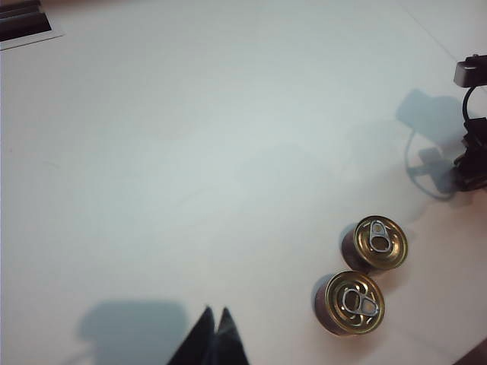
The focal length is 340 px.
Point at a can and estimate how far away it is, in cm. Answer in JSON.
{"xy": [348, 300], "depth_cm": 30.7}
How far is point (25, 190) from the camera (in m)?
0.352
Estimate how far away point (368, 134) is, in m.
0.440
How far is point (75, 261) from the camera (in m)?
0.326
